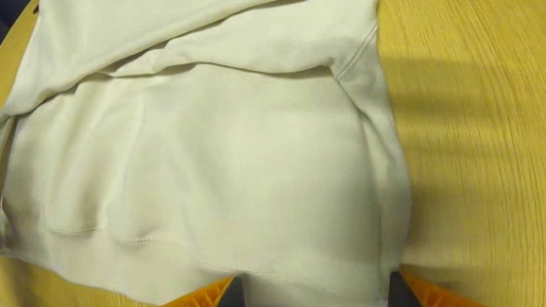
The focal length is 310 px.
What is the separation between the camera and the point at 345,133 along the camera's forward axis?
16.8 centimetres

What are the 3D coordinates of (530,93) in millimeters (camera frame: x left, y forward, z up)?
(-182, 155, 48)

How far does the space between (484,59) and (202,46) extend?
208 millimetres

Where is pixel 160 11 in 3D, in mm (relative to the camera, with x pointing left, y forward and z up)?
(112, 245, 149)

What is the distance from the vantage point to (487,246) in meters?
0.137

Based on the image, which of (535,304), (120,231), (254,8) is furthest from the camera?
(254,8)

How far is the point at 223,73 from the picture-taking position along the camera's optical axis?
19.8 centimetres

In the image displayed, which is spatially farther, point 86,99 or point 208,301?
point 86,99

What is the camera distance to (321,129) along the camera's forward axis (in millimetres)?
171

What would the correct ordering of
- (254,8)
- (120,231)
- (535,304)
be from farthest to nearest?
(254,8) > (120,231) > (535,304)

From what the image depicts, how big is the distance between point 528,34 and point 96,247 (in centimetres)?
39.9

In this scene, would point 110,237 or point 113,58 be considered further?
point 113,58

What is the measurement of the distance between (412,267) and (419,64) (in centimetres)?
15.3

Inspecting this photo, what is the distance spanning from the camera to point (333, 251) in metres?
0.148

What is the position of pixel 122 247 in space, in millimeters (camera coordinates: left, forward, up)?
(108, 185, -74)

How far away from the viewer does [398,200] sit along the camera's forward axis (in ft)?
0.510

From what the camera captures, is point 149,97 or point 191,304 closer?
point 191,304

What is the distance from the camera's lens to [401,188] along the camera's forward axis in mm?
157

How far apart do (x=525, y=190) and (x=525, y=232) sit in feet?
0.102

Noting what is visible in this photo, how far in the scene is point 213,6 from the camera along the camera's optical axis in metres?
0.217

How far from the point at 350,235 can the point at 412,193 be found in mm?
48

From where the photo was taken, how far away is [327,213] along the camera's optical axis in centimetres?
15.5

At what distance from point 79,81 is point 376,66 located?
0.265 m
